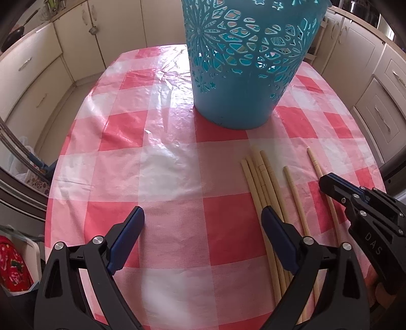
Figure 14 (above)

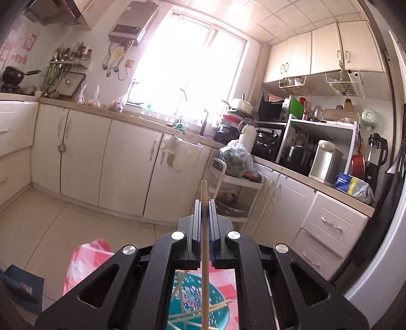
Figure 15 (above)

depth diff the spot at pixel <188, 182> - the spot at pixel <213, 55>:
-38.4 cm.
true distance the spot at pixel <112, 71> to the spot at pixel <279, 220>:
196.9 cm.
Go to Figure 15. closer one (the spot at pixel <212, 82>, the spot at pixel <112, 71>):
The spot at pixel <112, 71>.
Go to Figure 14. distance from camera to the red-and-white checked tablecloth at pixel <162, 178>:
13.6 cm.
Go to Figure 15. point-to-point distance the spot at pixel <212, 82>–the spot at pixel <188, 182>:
119.4 cm.
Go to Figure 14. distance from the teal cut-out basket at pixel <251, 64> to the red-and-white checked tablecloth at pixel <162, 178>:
11.9 cm.
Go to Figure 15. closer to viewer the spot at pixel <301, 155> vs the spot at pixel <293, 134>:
The spot at pixel <301, 155>.
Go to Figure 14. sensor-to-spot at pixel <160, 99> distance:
18.8 cm.
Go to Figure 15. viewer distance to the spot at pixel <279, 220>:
88.7 cm.
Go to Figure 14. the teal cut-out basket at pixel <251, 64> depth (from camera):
9.2 cm.
